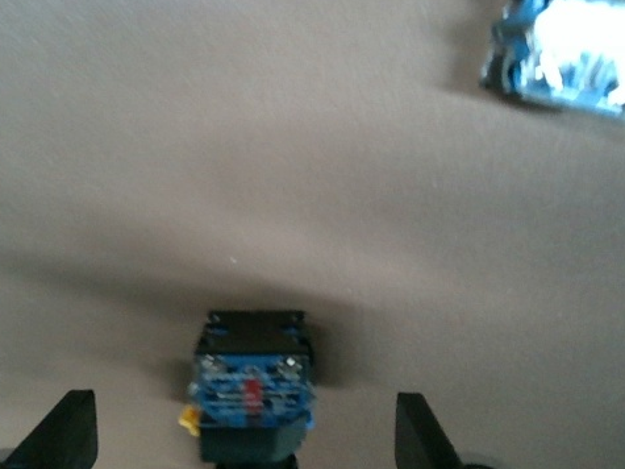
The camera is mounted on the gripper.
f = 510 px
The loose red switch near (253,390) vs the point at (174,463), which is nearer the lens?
The loose red switch near (253,390), it seems.
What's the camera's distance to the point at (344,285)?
It's 6.6 inches away.
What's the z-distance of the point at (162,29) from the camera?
Depth: 5.5 inches.
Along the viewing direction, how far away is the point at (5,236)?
I'd say 6.1 inches.
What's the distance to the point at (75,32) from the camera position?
It's 5.4 inches away.
